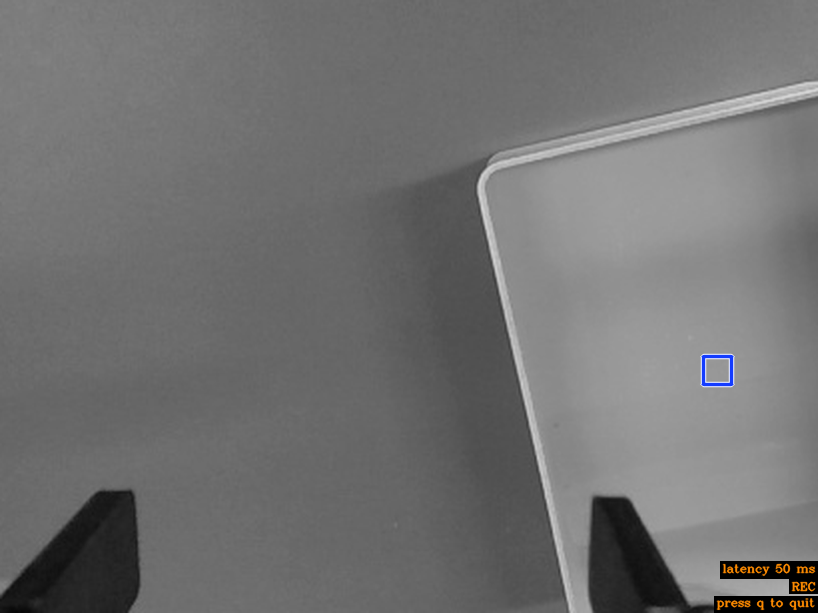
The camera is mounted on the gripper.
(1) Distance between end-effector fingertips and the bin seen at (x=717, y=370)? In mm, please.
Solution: approximately 430 millimeters
